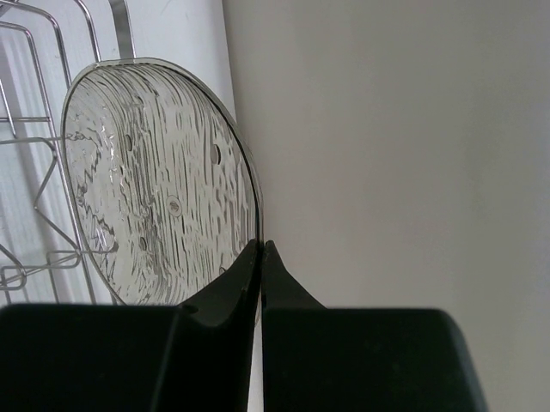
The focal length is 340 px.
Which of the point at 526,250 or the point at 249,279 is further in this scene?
the point at 526,250

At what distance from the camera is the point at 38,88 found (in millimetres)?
267

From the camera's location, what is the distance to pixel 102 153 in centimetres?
18.4

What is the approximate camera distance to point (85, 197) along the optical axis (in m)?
0.203

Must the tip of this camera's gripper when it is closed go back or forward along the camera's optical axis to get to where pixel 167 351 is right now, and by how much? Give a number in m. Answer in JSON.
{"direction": "back", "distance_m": 0.117}

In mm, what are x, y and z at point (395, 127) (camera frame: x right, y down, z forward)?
(151, -105, 419)

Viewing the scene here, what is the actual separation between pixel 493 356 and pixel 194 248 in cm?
46.1

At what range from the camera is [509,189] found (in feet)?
1.249

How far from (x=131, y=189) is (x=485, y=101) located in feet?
1.242

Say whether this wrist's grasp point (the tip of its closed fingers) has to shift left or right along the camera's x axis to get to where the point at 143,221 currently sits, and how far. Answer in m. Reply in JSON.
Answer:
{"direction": "left", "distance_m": 0.065}

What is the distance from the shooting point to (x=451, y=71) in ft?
1.232

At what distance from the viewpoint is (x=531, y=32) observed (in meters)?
0.336

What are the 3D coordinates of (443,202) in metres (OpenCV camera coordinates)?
(0.210, -0.011, 0.417)

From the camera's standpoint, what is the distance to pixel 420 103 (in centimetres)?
39.9

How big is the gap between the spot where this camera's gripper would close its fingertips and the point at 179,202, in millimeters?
49

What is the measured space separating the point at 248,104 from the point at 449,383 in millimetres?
509

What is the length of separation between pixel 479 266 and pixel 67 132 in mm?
454

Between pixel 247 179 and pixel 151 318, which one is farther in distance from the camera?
pixel 247 179

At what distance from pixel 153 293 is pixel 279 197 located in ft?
1.139

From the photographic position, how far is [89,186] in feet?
0.651

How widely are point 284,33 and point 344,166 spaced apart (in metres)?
0.198

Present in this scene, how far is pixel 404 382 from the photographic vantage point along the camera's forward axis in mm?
29

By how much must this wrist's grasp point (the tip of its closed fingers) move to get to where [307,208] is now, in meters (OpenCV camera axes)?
(0.054, -0.021, 0.359)

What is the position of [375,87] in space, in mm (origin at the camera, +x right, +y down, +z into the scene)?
(125, -154, 417)

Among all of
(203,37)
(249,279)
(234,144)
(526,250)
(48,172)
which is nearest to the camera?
(249,279)

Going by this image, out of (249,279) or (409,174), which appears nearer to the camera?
(249,279)

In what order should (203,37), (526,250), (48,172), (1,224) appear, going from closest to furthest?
(1,224) → (48,172) → (526,250) → (203,37)
